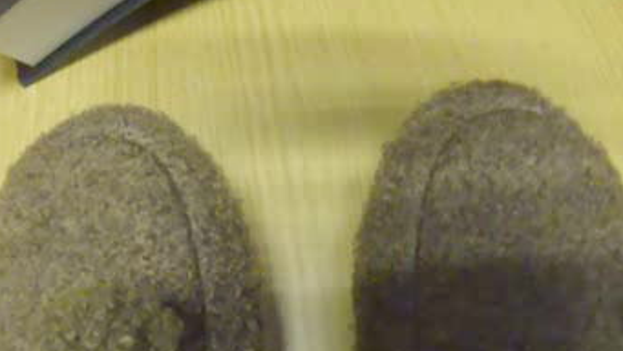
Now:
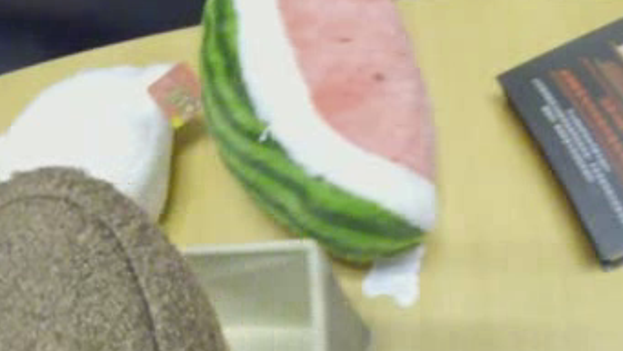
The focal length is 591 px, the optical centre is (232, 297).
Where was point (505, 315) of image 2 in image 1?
out of view
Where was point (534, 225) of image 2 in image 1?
out of view
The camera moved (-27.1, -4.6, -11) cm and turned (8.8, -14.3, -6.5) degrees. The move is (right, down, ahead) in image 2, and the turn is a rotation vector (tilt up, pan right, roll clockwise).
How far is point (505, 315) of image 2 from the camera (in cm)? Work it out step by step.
Same point in image 1: out of view, so can't triangulate
Depth ≈ 35.7 cm
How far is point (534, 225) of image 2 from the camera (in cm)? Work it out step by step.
Same point in image 1: out of view, so can't triangulate
Depth ≈ 37.0 cm
